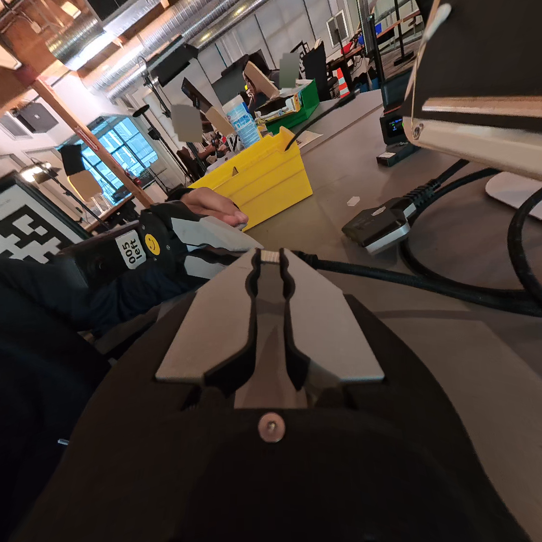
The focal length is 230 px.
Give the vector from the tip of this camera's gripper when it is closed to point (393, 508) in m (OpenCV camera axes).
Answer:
(0.022, 0.055, -0.113)

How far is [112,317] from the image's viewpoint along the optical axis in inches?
17.31

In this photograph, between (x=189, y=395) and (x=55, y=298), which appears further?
(x=55, y=298)

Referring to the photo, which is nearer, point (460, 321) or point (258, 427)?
point (258, 427)

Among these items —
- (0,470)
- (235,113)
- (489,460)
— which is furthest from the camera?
(235,113)

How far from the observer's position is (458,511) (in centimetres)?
3.9

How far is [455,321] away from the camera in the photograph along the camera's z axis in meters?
0.160

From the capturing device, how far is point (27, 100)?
14.323 ft

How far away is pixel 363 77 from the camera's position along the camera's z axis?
363.0 centimetres

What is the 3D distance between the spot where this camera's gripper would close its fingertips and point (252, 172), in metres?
0.280

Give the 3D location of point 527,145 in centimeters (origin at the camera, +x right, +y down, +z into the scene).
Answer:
(12.4, -6.1, 11.0)

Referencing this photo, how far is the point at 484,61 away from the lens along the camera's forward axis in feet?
0.483

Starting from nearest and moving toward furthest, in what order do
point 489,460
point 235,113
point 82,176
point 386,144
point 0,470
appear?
point 489,460 → point 0,470 → point 386,144 → point 235,113 → point 82,176

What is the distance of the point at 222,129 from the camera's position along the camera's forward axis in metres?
1.792

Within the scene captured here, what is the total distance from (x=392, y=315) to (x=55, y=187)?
4813 mm

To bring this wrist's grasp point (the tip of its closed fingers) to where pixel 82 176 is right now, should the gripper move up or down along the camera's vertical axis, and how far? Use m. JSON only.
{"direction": "up", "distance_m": 0.830}

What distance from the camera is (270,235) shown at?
39.5 cm

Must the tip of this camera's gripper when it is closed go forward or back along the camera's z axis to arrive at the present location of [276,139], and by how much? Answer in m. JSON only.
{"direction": "forward", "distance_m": 0.380}

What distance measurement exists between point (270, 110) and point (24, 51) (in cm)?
516.9

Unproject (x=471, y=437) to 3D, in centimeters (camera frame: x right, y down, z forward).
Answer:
(10.4, 8.7, 11.8)

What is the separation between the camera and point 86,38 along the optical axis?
10.312ft

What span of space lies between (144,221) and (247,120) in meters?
0.810

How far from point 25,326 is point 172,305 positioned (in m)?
0.195

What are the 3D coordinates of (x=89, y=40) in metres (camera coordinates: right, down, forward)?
(-2.534, -3.220, 3.172)

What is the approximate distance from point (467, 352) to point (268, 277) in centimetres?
21.2

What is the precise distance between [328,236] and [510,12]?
0.700 ft

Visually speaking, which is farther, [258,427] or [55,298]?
[55,298]
